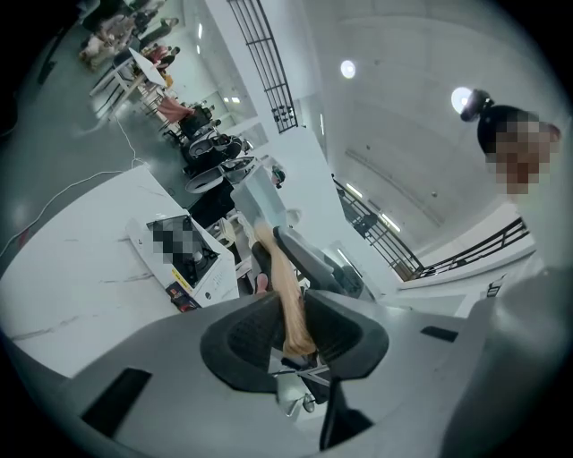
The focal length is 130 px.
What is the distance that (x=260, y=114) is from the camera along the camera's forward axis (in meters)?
3.181

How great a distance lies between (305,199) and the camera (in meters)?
2.614

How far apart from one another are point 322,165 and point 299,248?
3213 mm

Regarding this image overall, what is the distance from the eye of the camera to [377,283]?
329.5 cm

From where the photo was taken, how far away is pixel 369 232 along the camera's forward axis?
12.276 ft

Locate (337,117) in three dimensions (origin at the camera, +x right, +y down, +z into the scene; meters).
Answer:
(1.886, -4.348, 4.261)

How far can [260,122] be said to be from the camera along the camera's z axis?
3366 millimetres

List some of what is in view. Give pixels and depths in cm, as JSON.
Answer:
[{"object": "stove", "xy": [220, 277], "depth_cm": 44.3}, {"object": "handle", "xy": [289, 294], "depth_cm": 9.8}]

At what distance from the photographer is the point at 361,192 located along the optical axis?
5.882m

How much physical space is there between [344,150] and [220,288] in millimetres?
6881

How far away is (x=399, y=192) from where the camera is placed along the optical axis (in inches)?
165.42

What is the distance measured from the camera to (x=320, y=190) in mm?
2631

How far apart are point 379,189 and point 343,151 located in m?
2.344

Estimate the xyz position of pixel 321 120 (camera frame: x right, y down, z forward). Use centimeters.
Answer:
(130.5, -429.3, 445.0)

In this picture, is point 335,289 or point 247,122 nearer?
point 335,289

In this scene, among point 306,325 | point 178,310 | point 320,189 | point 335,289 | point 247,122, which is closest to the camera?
point 306,325

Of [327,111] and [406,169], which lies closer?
[406,169]

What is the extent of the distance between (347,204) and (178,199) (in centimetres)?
442.0
